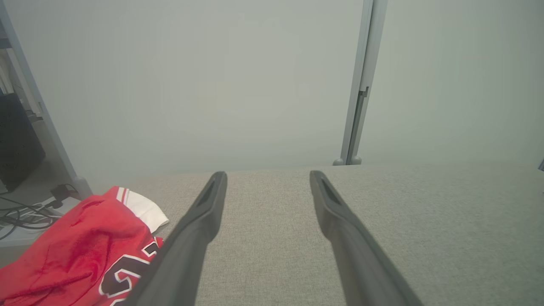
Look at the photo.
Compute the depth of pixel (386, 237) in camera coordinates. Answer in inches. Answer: 11.3 in
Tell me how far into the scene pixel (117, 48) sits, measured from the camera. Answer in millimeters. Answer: 572 mm
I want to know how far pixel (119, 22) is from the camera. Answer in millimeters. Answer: 544 mm
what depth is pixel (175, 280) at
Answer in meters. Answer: 0.056 m
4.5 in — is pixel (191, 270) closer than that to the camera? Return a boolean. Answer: true
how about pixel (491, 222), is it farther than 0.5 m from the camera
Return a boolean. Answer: false
